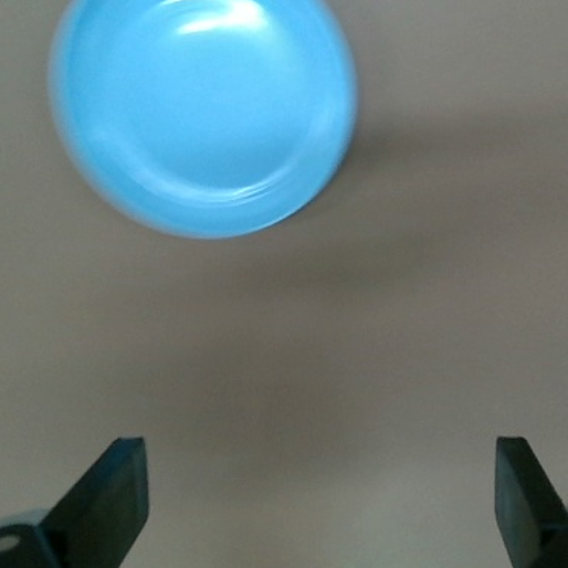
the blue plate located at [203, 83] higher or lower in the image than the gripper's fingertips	higher
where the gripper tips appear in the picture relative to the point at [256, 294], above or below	below
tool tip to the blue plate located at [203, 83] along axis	263 mm
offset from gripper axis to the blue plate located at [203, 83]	100 mm to the left / 140 mm up
